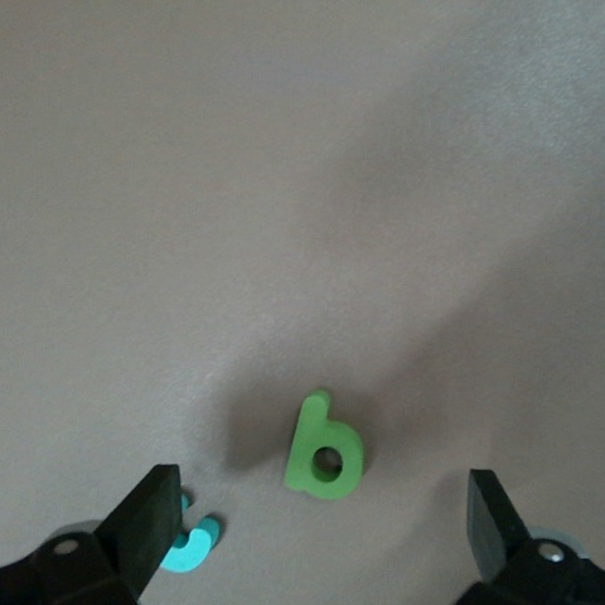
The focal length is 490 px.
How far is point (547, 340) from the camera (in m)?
0.159
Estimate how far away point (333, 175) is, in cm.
16.3
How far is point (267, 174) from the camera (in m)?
0.166
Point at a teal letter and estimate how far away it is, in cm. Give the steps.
Position in the image: (188, 545)
Endpoints: (172, 571), (214, 520)
Span in pixels = √((214 − 172)² + (571 − 520)²) = 66 px
Real span ≈ 2.2 cm
Distance from the camera = focal length × real span / span in pixels = 490 × 2.2 / 66 = 16.3 cm
